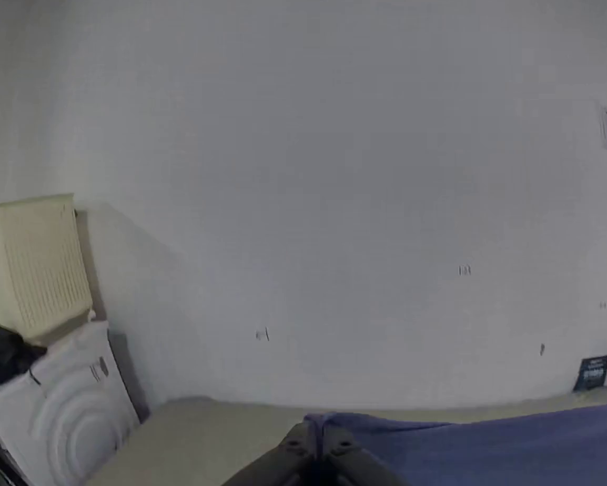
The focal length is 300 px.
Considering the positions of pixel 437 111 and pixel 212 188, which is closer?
pixel 437 111

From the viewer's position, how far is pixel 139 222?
97.6 centimetres

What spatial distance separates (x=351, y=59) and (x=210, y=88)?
0.433 metres

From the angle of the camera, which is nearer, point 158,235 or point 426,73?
point 426,73

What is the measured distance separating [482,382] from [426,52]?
1077 mm

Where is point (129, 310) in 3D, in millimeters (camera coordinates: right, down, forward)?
(-698, 239, 1041)

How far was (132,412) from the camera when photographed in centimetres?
95.3

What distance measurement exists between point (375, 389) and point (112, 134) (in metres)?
1.326

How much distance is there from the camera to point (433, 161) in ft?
2.562

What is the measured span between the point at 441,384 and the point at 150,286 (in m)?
1.091

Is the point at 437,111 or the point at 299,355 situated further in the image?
the point at 299,355

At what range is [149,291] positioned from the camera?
1.009 metres

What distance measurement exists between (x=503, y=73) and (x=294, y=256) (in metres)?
0.874

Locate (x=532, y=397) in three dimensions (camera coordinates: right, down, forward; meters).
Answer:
(0.859, 0.535, 0.783)

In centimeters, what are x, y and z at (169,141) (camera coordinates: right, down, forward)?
(-44.0, -35.1, 91.0)

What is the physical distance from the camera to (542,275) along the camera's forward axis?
2.464 feet

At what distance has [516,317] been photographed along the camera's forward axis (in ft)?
2.564

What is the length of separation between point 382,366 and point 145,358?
3.077ft

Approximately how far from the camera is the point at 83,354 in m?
0.794

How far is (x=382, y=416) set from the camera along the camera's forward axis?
2.774 feet

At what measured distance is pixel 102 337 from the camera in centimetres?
90.7
